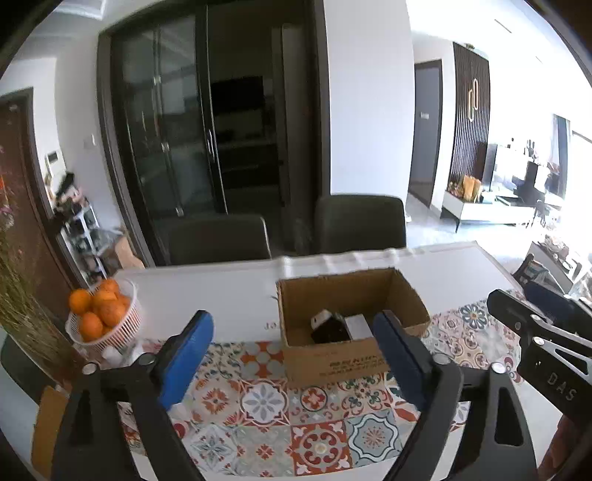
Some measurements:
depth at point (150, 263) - 170.3 cm
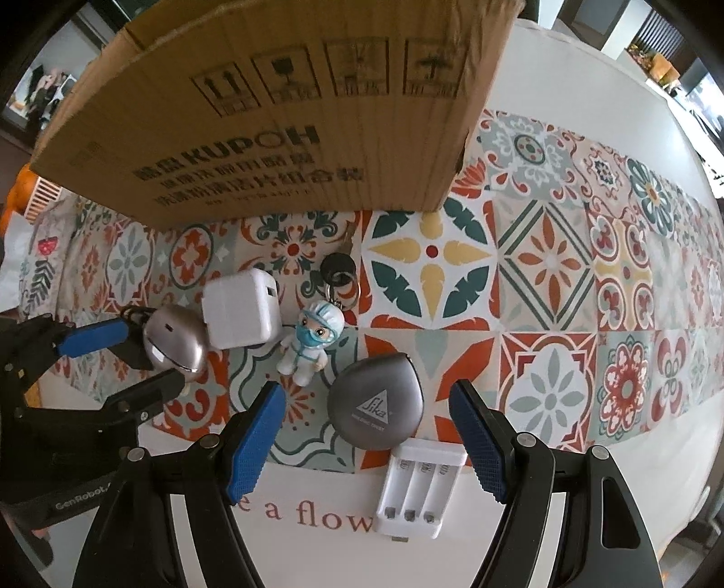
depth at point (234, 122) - 7.9 cm
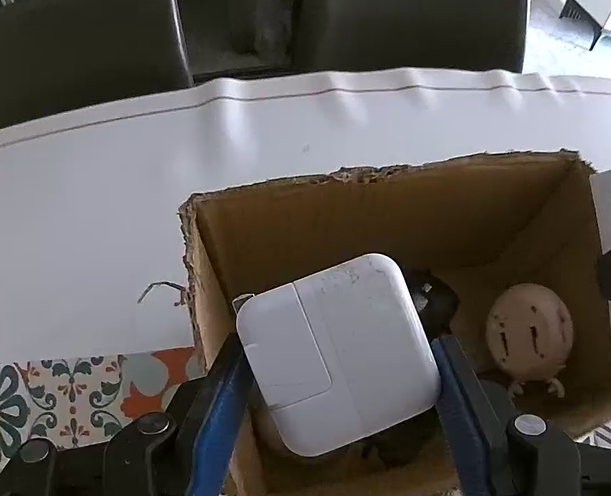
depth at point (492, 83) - 47.5 cm
